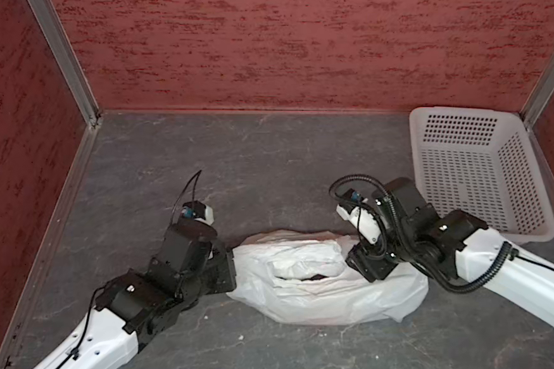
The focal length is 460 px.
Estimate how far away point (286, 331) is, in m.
0.869
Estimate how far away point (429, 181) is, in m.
1.098
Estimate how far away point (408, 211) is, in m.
0.658
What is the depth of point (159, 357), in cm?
84.2
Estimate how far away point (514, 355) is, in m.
0.850
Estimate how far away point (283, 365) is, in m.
0.832
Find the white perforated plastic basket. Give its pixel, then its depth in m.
(487, 158), 1.144 m
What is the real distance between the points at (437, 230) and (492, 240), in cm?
7.0
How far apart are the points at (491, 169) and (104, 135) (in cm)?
98.4
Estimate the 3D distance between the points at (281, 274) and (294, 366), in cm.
16.5
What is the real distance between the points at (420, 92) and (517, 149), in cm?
28.7
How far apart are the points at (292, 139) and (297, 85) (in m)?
0.143
